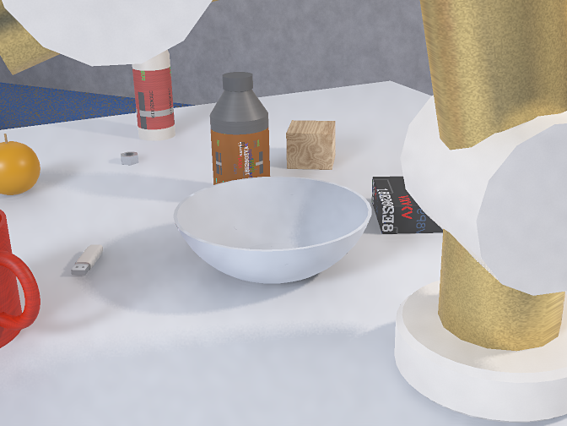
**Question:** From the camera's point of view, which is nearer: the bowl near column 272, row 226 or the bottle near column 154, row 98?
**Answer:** bowl

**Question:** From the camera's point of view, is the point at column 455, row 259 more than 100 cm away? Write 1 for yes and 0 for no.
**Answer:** 0

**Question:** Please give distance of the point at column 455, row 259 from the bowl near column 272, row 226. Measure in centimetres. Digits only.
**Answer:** 26.7

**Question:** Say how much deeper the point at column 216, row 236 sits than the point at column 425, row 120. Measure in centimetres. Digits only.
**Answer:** 20.1

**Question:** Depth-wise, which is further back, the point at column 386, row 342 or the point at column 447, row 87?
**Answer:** point at column 386, row 342

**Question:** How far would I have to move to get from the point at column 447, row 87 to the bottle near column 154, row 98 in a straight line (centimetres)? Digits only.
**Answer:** 62.3

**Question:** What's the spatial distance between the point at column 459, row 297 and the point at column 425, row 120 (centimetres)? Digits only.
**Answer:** 11.2

